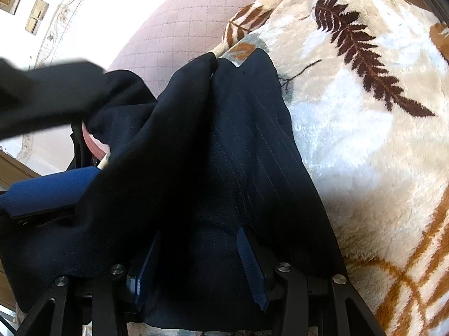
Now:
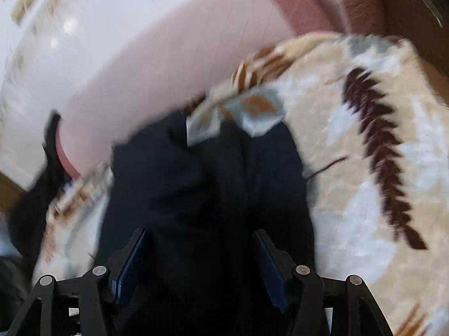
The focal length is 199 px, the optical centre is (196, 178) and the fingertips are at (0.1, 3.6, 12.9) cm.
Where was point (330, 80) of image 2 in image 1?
[304, 15]
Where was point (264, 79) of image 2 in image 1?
[250, 31]
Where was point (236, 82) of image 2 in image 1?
[226, 39]
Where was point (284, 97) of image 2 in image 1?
[266, 38]
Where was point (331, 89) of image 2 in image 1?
[307, 21]
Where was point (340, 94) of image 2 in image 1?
[315, 22]
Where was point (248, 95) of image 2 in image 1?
[235, 45]
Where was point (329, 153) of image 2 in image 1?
[304, 62]
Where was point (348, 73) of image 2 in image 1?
[316, 2]
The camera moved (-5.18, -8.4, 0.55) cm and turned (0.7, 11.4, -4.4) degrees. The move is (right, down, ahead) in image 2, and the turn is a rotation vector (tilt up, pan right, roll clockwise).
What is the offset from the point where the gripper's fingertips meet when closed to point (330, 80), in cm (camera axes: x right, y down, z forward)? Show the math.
Match in image 1: (304, 15)
Lens distortion: too large to triangulate
Depth ≈ 20.3 cm
Right of the camera ≈ 18.6 cm
Down from the camera ≈ -13.6 cm
Offset = (right, down, depth) - fingertips = (18.6, -13.6, 20.3) - (0.1, 3.6, 12.9) = (18.5, -17.2, 7.4) cm
Between the fingers? no
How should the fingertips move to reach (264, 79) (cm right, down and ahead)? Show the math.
Match in image 1: (250, 31)
Lens distortion: too large to triangulate
Depth ≈ 26.9 cm
Right of the camera ≈ 10.6 cm
Down from the camera ≈ -15.5 cm
Offset = (right, down, depth) - fingertips = (10.6, -15.5, 26.9) - (0.1, 3.6, 12.9) = (10.5, -19.1, 14.0) cm
Between the fingers? no
